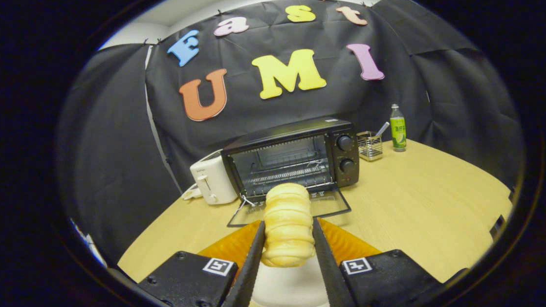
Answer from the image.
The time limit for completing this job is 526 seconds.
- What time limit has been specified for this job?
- 526 seconds
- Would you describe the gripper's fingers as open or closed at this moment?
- The gripper is closed as far as the item between its fingers allows.
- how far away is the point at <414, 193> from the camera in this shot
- 25.1 cm
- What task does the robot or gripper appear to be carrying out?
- Moving a bread-like item at a toaster oven
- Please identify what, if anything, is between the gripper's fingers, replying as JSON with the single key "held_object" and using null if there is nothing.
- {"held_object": "pale yellow, ridged, bread-like item"}
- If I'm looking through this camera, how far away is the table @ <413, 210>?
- 20.7 cm
